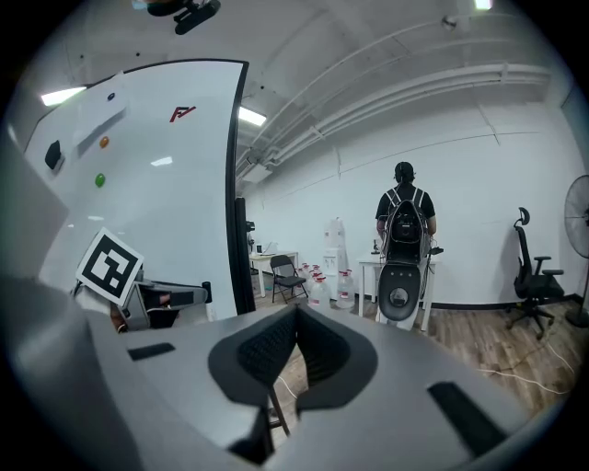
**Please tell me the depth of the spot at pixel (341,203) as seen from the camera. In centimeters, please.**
It's 236.2 centimeters away.

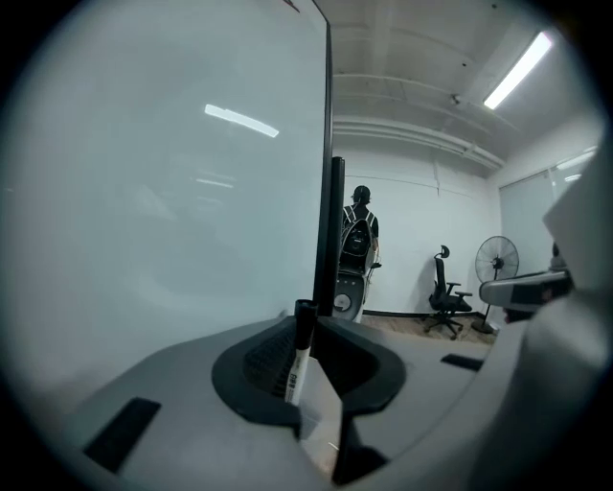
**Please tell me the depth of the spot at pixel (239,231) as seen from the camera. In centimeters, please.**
It's 7.8 centimeters away.

